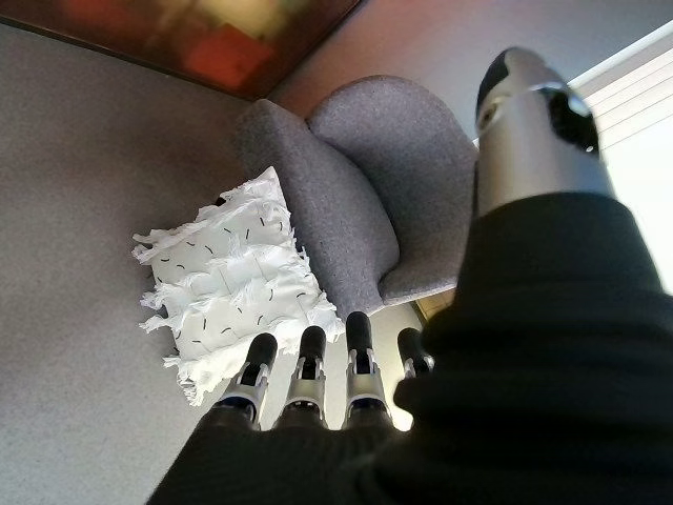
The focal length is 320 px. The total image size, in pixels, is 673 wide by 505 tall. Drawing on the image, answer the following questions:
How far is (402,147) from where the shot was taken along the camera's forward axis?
1052 millimetres

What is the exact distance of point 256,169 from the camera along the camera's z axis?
74.7 centimetres

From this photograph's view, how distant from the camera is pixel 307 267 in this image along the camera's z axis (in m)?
0.62

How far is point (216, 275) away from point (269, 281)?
0.10 m

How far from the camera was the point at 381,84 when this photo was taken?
887 mm

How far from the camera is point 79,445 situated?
1.556ft

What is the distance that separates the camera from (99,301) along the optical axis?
574 millimetres

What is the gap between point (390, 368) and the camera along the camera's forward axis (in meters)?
1.30

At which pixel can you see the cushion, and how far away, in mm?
(230,280), 584 mm

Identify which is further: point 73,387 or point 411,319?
point 411,319

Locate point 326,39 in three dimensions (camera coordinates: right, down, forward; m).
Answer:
(-0.008, -0.892, 1.325)

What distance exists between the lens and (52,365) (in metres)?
0.49

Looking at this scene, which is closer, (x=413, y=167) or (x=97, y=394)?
(x=97, y=394)

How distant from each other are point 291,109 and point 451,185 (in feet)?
2.72

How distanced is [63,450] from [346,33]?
1498 mm

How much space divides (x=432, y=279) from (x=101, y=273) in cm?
72.5

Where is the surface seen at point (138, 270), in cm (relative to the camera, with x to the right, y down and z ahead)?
(-38.3, 2.9, 65.0)
